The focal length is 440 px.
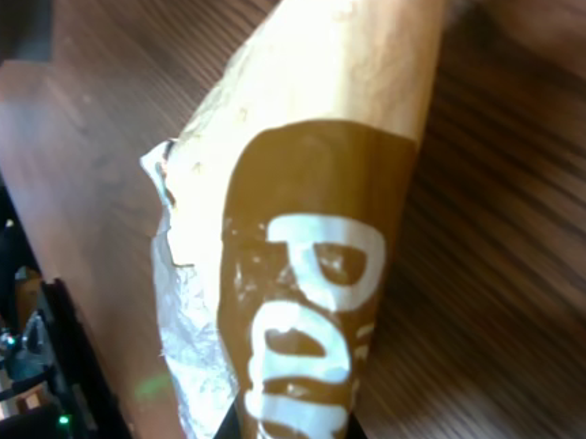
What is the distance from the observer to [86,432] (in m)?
0.34

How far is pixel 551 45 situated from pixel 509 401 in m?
0.07

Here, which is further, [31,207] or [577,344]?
[31,207]

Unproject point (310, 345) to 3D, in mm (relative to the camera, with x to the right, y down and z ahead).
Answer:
(3, 20, 70)

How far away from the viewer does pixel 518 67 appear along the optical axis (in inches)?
3.58

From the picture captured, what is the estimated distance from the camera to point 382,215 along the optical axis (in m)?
0.07

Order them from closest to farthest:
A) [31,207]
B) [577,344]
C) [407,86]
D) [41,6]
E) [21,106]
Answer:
[407,86] → [577,344] → [41,6] → [21,106] → [31,207]

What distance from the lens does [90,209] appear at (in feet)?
1.10

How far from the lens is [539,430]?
3.06 inches

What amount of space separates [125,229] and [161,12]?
135 millimetres

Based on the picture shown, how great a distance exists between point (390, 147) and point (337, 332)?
0.099ft

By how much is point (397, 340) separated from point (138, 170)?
0.18 m

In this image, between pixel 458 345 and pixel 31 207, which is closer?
pixel 458 345

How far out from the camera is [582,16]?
0.265 feet

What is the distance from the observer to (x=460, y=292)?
109 mm

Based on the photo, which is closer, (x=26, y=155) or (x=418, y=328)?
(x=418, y=328)

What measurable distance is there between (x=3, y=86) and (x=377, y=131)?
59.8 cm

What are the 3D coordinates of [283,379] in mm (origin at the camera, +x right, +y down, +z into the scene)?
(-1, 26, 71)

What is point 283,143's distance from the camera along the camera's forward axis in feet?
0.23

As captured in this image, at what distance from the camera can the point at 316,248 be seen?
0.222ft

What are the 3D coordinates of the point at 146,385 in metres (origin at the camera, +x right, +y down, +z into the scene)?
(-0.098, 0.111, 0.296)

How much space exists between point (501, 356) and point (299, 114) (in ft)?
0.25

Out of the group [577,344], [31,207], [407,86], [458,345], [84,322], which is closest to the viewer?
[407,86]
